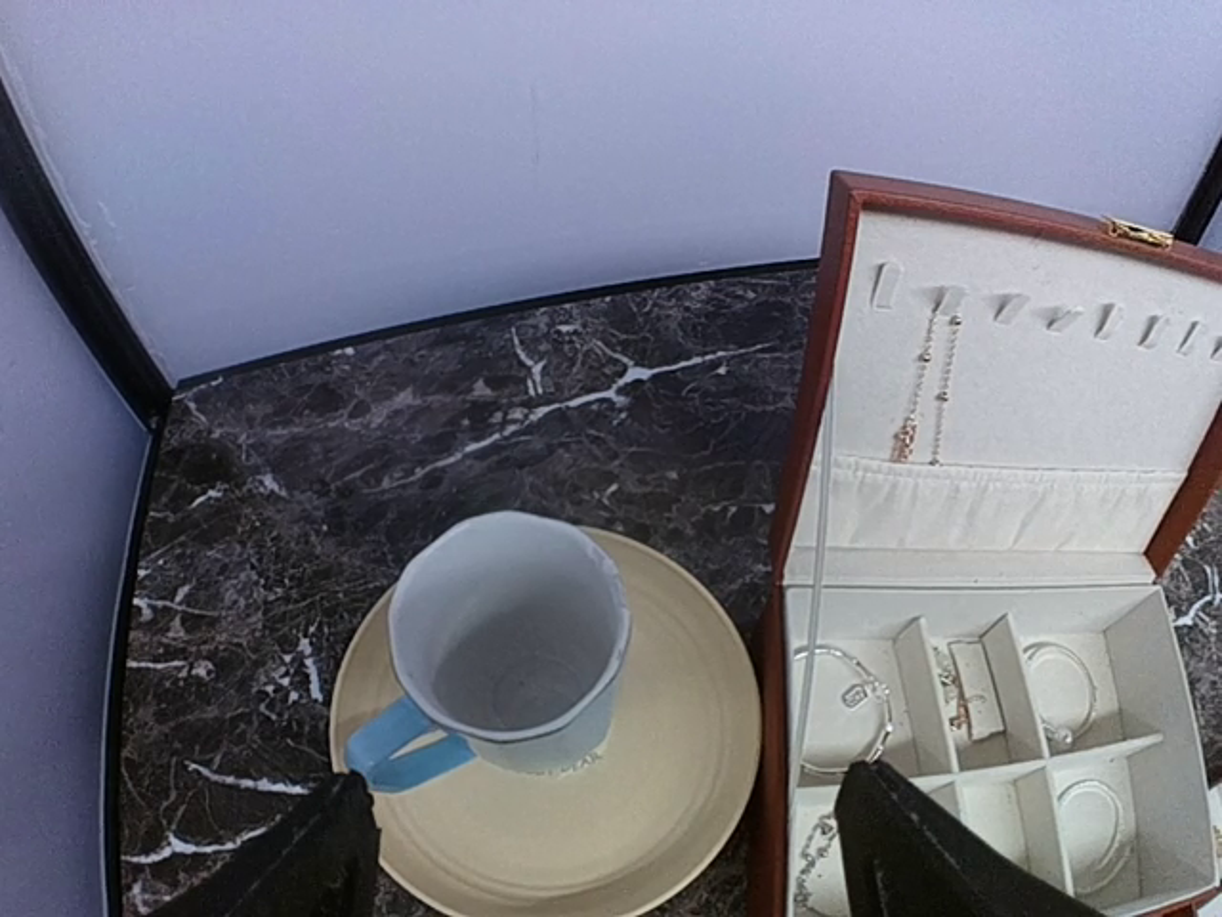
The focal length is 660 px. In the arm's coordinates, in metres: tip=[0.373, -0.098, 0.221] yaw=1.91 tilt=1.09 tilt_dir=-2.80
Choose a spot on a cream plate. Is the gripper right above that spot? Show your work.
Cream plate: pixel (604, 839)
Going straight down, the gripper lands at: (613, 869)
Gap right in the image ≈ -0.004 m
Gap up in the image ≈ 0.014 m
Image right, in the arm's axes = (cos(yaw), sin(yaw)) = (cos(1.91), sin(1.91)) = (-0.333, 0.943)
Image up, in the arm's axes = (-sin(yaw), cos(yaw)) = (-0.943, -0.333)
Move = gap right × image right + gap up × image up = -0.004 × (-0.333, 0.943) + 0.014 × (-0.943, -0.333) = (-0.012, -0.008) m
Goal = tip + move = (0.373, -0.098) + (-0.012, -0.008) = (0.361, -0.106) m
Length of the move = √((-0.012)² + (-0.008)²) = 0.014 m
Lined up (within 0.02 m)? 0.014 < 0.02, so yes
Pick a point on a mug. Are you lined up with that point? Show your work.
Mug: pixel (510, 621)
Going straight down, the gripper lands at: (613, 869)
Gap right in the image ≈ -0.041 m
Gap up in the image ≈ 0.099 m
Image right, in the arm's axes = (cos(yaw), sin(yaw)) = (cos(1.91), sin(1.91)) = (-0.333, 0.943)
Image up, in the arm's axes = (-sin(yaw), cos(yaw)) = (-0.943, -0.333)
Move = gap right × image right + gap up × image up = -0.041 × (-0.333, 0.943) + 0.099 × (-0.943, -0.333) = (-0.080, -0.072) m
Goal = tip + move = (0.373, -0.098) + (-0.080, -0.072) = (0.293, -0.170) m
Length of the move = √((-0.080)² + (-0.072)²) = 0.108 m
Lined up (within 0.02 m)? 0.108 ≥ 0.02, so no
